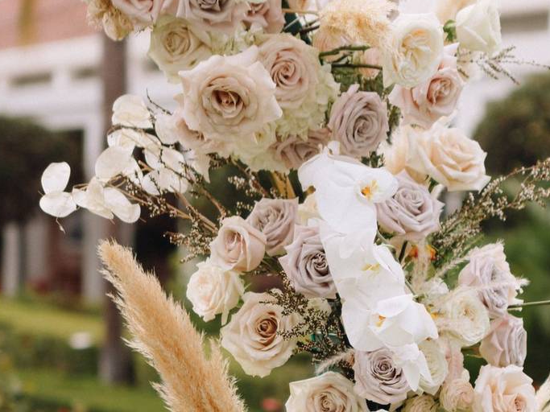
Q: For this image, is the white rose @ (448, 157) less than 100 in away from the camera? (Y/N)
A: Y
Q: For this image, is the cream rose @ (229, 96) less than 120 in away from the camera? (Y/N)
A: Y
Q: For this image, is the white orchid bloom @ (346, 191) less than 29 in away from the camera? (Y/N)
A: N
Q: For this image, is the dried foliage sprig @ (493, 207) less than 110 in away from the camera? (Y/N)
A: Y
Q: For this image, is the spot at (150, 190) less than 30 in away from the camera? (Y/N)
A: N
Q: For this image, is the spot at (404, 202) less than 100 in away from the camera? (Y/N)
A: Y
